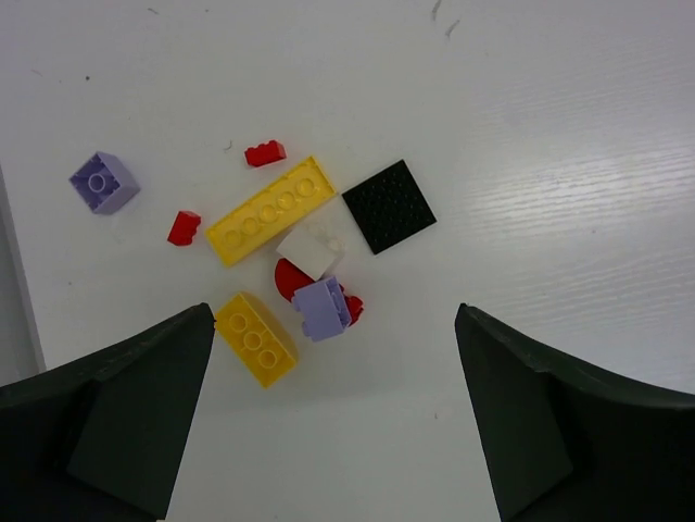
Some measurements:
The span of the black square tile at (x=389, y=209) from edge to edge is 5 cm.
Taking depth into account, the black square tile at (x=389, y=209) and the lilac brick at (x=104, y=184) are 20 cm apart.
Measured across, the lilac brick at (x=104, y=184) comes to 4 cm.
The image puts the black square tile at (x=389, y=209) at a depth of 29 cm.
